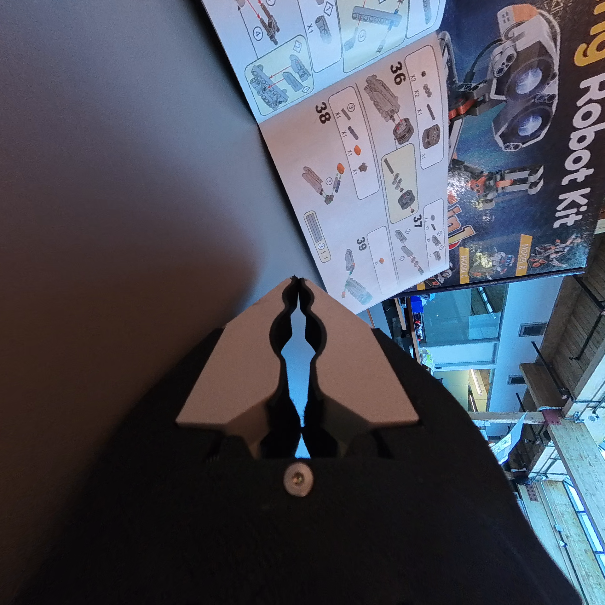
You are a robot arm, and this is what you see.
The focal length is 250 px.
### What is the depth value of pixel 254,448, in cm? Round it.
7

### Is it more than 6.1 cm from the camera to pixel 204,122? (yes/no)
yes

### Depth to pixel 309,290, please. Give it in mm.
119

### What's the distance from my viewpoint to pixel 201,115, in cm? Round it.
12

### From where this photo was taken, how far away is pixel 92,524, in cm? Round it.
5

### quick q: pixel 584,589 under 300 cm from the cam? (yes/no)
no

